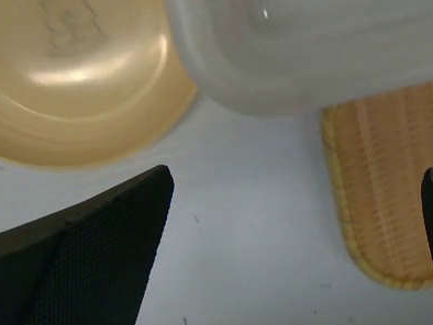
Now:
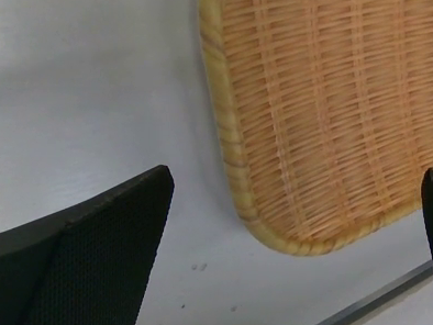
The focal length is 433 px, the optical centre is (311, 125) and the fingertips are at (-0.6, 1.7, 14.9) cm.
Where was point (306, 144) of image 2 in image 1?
[401, 207]
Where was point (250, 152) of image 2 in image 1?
[356, 213]
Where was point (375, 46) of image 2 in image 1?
out of view
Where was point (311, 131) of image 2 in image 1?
[405, 198]
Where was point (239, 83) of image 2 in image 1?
[347, 169]
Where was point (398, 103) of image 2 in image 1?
out of view
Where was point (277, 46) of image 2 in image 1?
[376, 142]
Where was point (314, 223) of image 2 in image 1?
[407, 265]
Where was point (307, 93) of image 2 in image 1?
[401, 171]
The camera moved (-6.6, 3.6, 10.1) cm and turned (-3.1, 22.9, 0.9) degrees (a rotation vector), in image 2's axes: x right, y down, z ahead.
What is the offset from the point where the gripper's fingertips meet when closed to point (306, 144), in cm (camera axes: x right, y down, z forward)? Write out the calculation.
Same point in image 1: (401, 207)
Lens distortion: small
Corrected for the turn = (401, 207) rotated by (3.1, -22.9, -0.9) degrees = (227, 182)
Shift in x = 227 - 306 = -79 px
Pixels from centre = 227 - 311 = -84 px
Depth = (focal length * move right - pixels from centre * move ahead) / shift = (433 * (-6.6) - (-84) * 10.1) / (-79) = (-2857.8 - (-848.4)) / (-79) = -2009.4 / (-79) = 25.4 cm
Right of the camera = (x - centre x) * depth / focal length = (306 - 311) * 25.4 / 433 = -0.3 cm
Down from the camera = (y - centre y) * depth / focal length = (144 - 125) * 25.4 / 433 = 1.1 cm
Offset = (right, down, depth) - fingertips = (-0.3, 1.1, 25.4) - (-0.6, 1.7, 14.9) = (0.3, -0.6, 10.5) cm
Between the fingers? no
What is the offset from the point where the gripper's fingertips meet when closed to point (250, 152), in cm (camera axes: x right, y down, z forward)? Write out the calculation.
Same point in image 1: (356, 213)
Lens distortion: small
Corrected for the turn = (356, 213) rotated by (3.1, -22.9, -0.9) degrees = (181, 192)
Shift in x = 181 - 250 = -69 px
Pixels from centre = 181 - 311 = -130 px
Depth = (focal length * move right - pixels from centre * move ahead) / shift = (433 * (-6.6) - (-130) * 10.1) / (-69) = (-2857.8 - (-1313)) / (-69) = -1544.8 / (-69) = 22.4 cm
Right of the camera = (x - centre x) * depth / focal length = (250 - 311) * 22.4 / 433 = -3.2 cm
Down from the camera = (y - centre y) * depth / focal length = (152 - 125) * 22.4 / 433 = 1.4 cm
Offset = (right, down, depth) - fingertips = (-3.2, 1.4, 22.4) - (-0.6, 1.7, 14.9) = (-2.6, -0.3, 7.5) cm
Between the fingers? no
